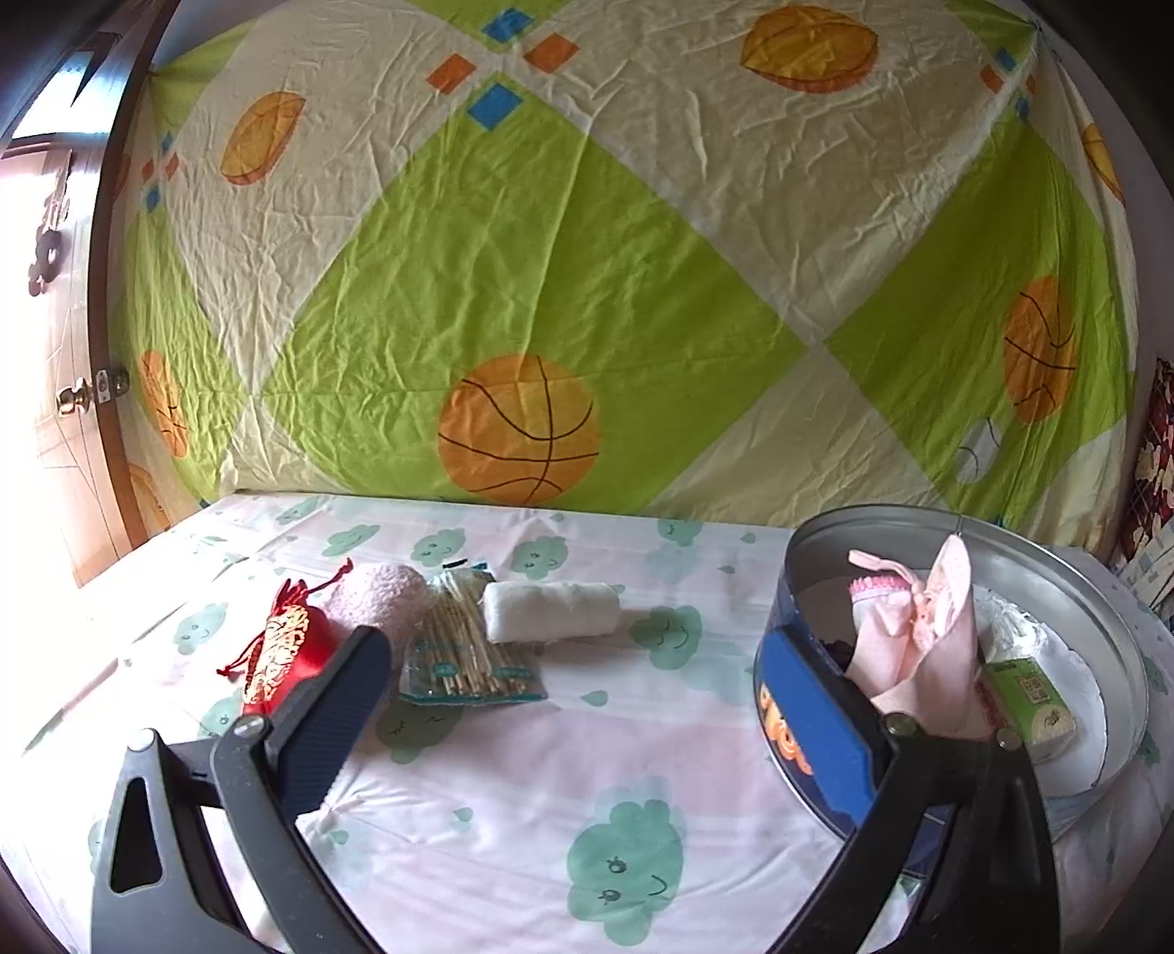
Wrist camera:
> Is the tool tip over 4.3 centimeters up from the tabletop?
yes
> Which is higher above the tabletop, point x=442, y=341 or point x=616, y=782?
point x=442, y=341
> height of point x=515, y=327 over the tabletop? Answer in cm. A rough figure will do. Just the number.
18
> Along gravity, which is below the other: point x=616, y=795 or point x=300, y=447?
point x=616, y=795
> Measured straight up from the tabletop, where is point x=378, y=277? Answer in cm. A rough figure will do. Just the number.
23
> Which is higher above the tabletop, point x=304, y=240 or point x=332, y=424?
point x=304, y=240
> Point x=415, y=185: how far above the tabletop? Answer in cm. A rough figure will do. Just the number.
31
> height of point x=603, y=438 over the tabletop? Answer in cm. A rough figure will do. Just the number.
8
